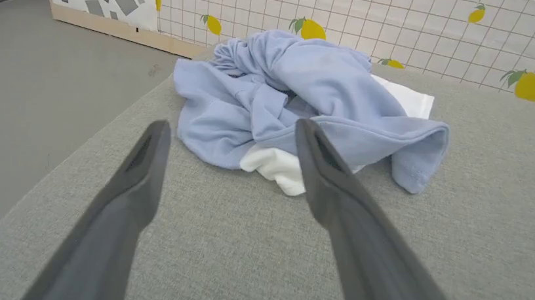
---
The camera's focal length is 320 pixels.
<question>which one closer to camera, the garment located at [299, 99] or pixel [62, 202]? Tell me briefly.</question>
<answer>Pixel [62, 202].</answer>
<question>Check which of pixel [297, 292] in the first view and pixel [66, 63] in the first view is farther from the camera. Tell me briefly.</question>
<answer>Farther: pixel [66, 63] in the first view</answer>
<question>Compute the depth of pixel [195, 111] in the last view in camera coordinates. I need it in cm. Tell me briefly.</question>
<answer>The depth is 28 cm.</answer>
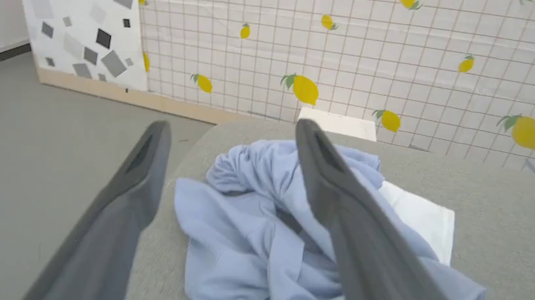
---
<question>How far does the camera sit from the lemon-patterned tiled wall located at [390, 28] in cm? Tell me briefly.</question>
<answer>80 cm, roughly.</answer>
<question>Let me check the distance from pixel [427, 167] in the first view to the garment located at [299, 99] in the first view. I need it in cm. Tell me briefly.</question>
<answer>Roughly 11 cm in a straight line.</answer>
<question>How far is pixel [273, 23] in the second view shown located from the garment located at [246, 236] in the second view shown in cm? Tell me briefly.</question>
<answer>I'd say 71 cm.</answer>
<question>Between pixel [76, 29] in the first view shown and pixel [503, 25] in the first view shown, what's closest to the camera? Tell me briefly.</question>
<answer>Pixel [503, 25] in the first view shown is in front.</answer>
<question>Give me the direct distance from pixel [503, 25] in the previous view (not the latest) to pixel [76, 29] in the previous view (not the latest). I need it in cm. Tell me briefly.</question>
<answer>The distance is about 137 cm.</answer>
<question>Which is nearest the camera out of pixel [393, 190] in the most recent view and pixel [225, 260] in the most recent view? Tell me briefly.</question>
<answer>It looks like pixel [225, 260] in the most recent view is nearer.</answer>
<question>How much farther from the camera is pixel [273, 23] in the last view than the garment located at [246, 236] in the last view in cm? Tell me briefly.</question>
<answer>That's about 58 cm.</answer>
